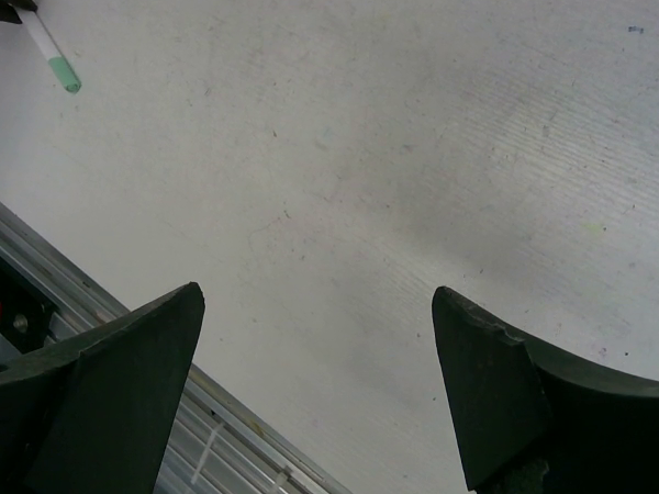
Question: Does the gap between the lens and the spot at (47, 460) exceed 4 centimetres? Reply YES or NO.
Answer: YES

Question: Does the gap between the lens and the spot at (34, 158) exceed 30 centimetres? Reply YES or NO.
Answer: YES

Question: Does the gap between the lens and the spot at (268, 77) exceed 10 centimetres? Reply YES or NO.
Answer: YES

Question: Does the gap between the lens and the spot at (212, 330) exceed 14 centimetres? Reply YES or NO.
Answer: YES

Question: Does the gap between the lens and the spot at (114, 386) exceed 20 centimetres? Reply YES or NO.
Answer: NO

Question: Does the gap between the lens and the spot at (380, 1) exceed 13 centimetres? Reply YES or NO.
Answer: YES

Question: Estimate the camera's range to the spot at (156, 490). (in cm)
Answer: ~40.2 centimetres

